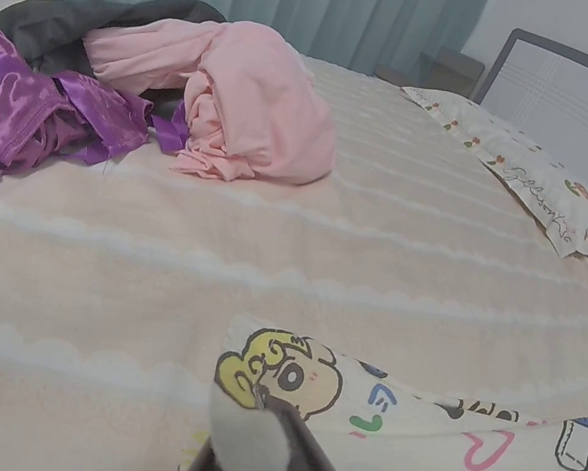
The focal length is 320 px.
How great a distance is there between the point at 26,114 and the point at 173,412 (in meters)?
0.211

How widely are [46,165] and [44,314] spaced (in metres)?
0.129

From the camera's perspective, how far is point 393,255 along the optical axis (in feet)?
0.888

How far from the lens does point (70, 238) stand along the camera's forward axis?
0.158 metres

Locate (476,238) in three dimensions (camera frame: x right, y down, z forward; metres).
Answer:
(0.224, 0.004, 0.369)

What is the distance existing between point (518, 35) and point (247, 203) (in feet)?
4.713

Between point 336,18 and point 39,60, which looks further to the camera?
point 336,18

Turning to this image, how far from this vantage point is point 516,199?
0.589m

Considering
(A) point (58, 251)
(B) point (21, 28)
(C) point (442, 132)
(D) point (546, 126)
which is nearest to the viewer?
(A) point (58, 251)

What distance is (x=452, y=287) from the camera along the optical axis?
0.268 meters

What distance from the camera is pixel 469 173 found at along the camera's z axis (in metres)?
0.593

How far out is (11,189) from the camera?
16.3cm

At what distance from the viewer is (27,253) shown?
140 millimetres

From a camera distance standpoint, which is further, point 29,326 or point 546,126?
point 546,126

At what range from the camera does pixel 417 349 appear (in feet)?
0.631

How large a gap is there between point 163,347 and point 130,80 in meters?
0.232

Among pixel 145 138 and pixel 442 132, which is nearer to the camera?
pixel 145 138

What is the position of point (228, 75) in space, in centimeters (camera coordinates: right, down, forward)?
(-4.8, -12.0, 22.2)

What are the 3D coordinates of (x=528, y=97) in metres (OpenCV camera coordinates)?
(0.853, -0.488, 0.972)

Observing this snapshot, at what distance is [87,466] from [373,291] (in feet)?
0.616

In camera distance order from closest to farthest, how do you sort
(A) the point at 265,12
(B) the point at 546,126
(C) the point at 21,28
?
(C) the point at 21,28 < (B) the point at 546,126 < (A) the point at 265,12

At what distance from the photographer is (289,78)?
9.73 inches

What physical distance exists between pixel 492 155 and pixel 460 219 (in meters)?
0.405
